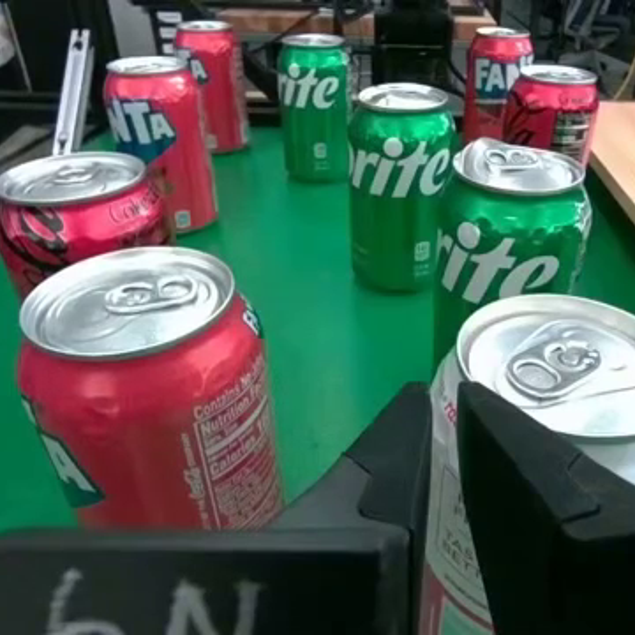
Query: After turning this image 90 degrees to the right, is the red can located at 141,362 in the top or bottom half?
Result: Top
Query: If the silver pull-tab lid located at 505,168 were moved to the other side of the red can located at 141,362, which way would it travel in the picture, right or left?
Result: Left
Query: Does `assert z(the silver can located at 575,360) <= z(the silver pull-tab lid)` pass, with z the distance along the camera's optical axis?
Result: Yes
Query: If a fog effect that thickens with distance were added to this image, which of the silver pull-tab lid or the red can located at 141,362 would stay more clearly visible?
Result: The red can
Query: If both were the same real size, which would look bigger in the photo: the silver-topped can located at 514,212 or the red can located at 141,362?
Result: The red can
